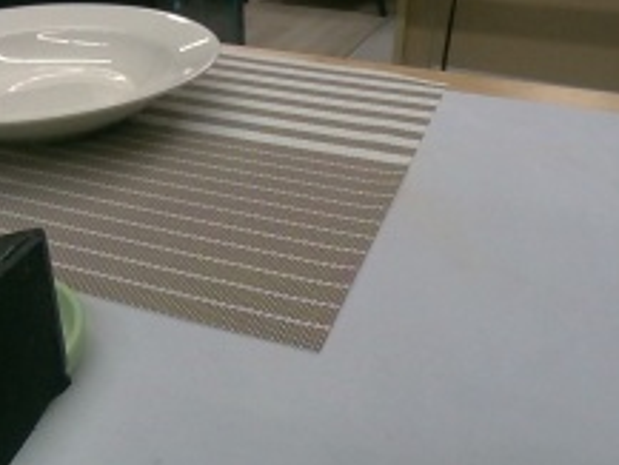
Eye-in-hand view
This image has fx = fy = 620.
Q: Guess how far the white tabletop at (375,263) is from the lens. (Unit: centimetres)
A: 26.3 centimetres
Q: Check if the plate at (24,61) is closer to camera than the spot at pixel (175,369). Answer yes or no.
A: no
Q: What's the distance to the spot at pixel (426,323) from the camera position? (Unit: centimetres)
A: 23.0 centimetres
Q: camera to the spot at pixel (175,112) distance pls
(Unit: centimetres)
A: 39.4 centimetres
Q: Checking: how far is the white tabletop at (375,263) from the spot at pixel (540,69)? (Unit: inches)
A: 55.6 inches
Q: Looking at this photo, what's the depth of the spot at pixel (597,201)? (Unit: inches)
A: 12.1 inches
